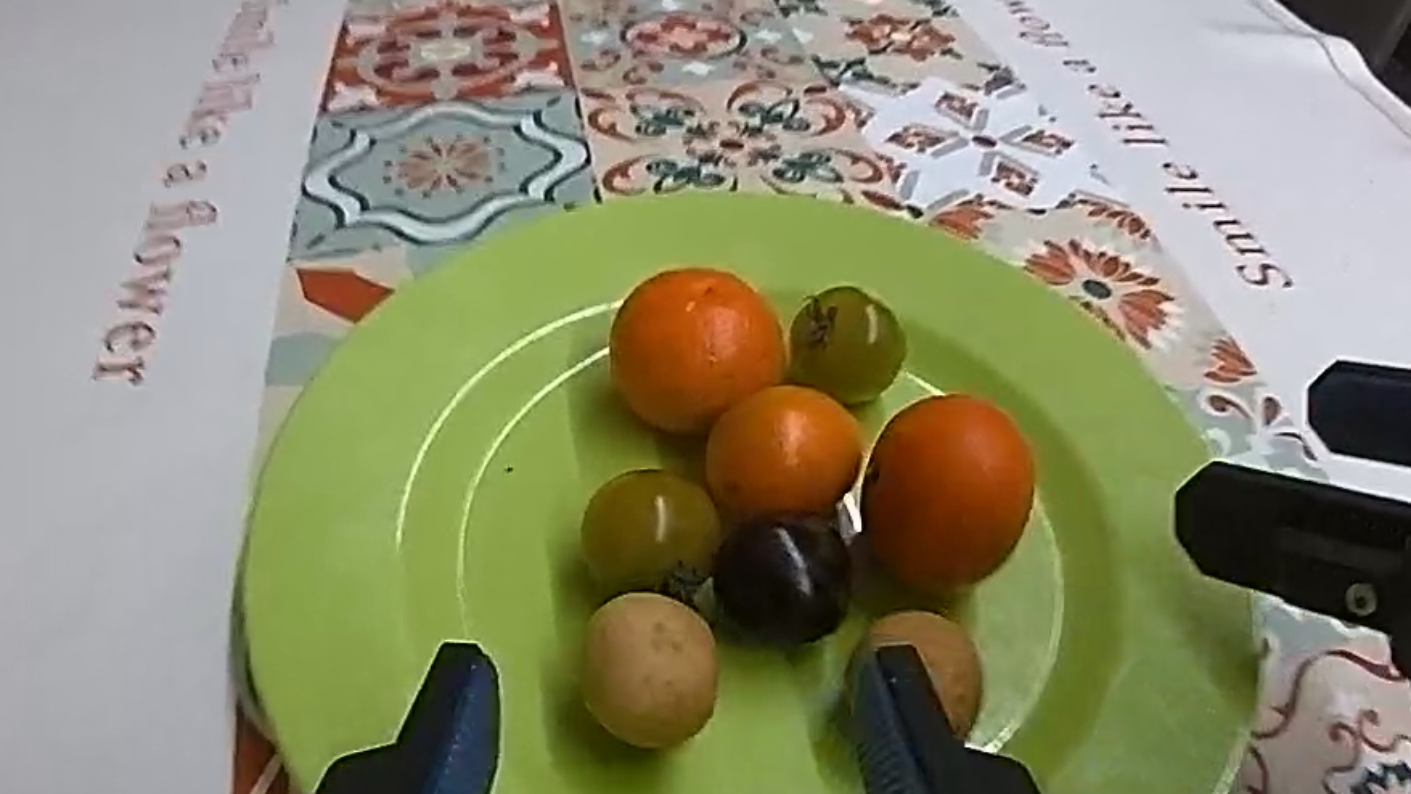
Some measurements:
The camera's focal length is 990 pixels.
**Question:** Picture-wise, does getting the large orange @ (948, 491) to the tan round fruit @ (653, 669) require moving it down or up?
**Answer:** down

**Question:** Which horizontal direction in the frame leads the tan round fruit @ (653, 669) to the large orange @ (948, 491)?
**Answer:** right

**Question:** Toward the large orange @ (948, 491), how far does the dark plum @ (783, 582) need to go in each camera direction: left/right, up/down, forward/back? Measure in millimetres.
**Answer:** 29 right, 18 up and 10 back

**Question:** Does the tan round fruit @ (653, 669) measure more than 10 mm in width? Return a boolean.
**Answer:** true

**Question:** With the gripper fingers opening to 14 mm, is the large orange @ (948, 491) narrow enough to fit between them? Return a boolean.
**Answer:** false

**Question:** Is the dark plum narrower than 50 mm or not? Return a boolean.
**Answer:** true

